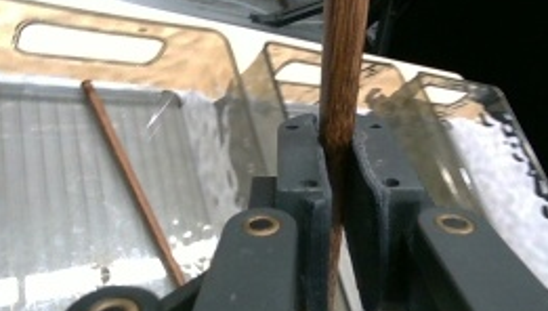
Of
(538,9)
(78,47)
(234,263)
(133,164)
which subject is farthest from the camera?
(538,9)

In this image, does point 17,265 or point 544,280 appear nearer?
point 17,265

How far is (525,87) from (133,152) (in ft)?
3.975

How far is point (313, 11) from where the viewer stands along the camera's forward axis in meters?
1.537

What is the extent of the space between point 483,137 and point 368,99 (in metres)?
0.173

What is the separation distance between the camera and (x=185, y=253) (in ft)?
0.975

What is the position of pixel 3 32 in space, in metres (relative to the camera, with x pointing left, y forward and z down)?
(0.148, 0.248, -0.067)

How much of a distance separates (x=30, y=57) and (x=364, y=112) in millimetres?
307

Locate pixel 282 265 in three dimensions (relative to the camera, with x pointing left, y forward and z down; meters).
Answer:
(-0.001, 0.064, 0.015)

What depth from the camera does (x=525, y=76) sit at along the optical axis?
1210 millimetres

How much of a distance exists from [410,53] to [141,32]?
136.9 centimetres

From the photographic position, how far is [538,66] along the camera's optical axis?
1.182 m

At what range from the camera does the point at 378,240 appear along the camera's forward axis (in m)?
0.079

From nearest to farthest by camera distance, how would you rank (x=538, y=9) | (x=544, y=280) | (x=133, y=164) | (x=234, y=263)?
1. (x=234, y=263)
2. (x=133, y=164)
3. (x=544, y=280)
4. (x=538, y=9)

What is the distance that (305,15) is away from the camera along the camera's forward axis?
60.79 inches

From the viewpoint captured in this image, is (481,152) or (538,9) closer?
(481,152)

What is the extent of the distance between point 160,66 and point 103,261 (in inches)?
5.23

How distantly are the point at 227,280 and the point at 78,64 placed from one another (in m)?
0.268

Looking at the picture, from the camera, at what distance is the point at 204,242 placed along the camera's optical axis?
0.307m

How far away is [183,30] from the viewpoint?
0.936 feet

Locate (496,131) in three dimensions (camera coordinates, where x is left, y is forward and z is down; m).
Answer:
(-0.255, 0.510, -0.028)

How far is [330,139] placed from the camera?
9.4 centimetres

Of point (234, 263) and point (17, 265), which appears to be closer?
point (234, 263)
